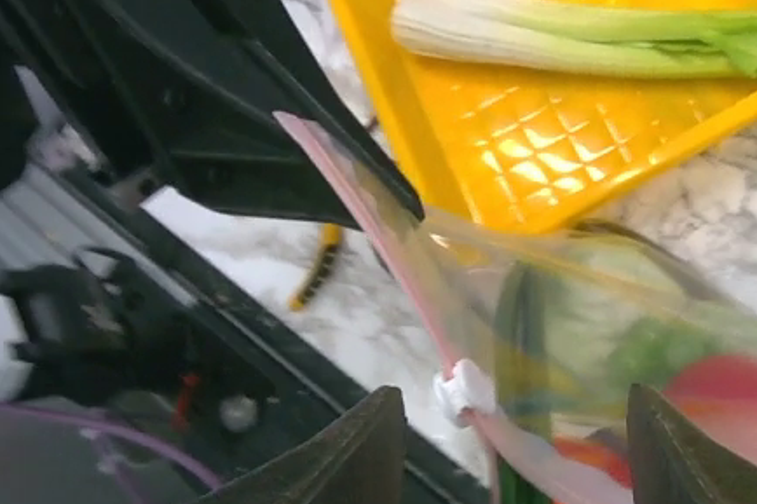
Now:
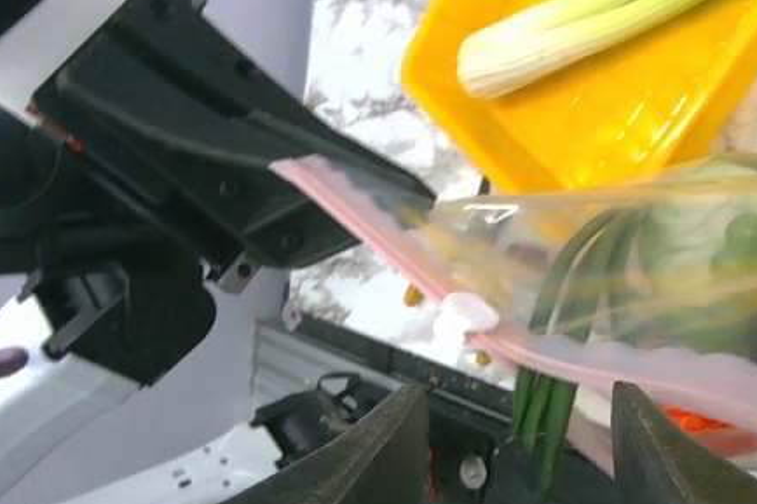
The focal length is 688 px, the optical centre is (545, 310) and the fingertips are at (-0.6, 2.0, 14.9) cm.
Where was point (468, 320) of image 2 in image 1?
[472, 395]
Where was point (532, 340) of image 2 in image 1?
[516, 431]
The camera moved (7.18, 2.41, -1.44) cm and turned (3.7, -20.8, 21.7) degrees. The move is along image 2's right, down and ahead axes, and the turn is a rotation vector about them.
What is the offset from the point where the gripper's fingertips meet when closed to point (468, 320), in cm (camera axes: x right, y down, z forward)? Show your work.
Match in image 1: (472, 395)
Lens distortion: small
Without the rotation = (472, 395) rotated by (-3.7, 20.8, -21.7) degrees = (769, 417)
Parallax in x = 769 - 468 = 301 px
Pixels from centre = 769 - 545 = 224 px
Depth = (focal length × move right - pixels from centre × move ahead) / parallax = (688 × 7.18 - 224 × (-1.44)) / 301 = (4939.84 - (-322.56)) / 301 = 5262.4 / 301 = 17.5 cm
Right of the camera = (x - centre x) × depth / focal length = (468 - 545) × 17.5 / 688 = -2.0 cm
Down from the camera = (y - centre y) × depth / focal length = (320 - 310) × 17.5 / 688 = 0.3 cm
From the fingertips = (right, down, depth) - fingertips = (-2.0, 0.3, 17.5) - (-0.6, 2.0, 14.9) = (-1.4, -1.7, 2.6) cm
Would the fingertips close on that exact spot? no
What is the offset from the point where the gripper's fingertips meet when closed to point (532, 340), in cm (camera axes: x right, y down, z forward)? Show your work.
Match in image 1: (516, 431)
Lens distortion: small
Without the rotation = (516, 431) rotated by (-3.7, 20.8, -21.7) degrees = (830, 439)
Parallax in x = 830 - 532 = 298 px
Pixels from centre = 830 - 545 = 285 px
Depth = (focal length × move right - pixels from centre × move ahead) / parallax = (688 × 7.18 - 285 × (-1.44)) / 298 = (4939.84 - (-410.4)) / 298 = 5350.24 / 298 = 18.0 cm
Right of the camera = (x - centre x) × depth / focal length = (532 - 545) × 18.0 / 688 = -0.3 cm
Down from the camera = (y - centre y) × depth / focal length = (340 - 310) × 18.0 / 688 = 0.8 cm
From the fingertips = (right, down, depth) - fingertips = (-0.3, 0.8, 18.0) - (-0.6, 2.0, 14.9) = (0.3, -1.2, 3.1) cm
Would the fingertips close on that exact spot? no
